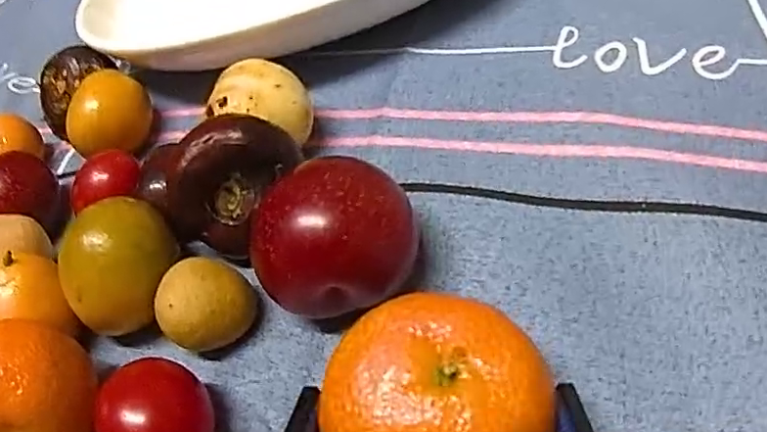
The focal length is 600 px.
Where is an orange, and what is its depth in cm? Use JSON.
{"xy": [436, 395], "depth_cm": 9.7}
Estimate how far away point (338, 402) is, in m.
0.10
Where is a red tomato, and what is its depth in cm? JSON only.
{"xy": [154, 421], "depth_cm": 12.0}
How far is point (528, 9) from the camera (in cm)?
22.6
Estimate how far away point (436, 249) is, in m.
0.16
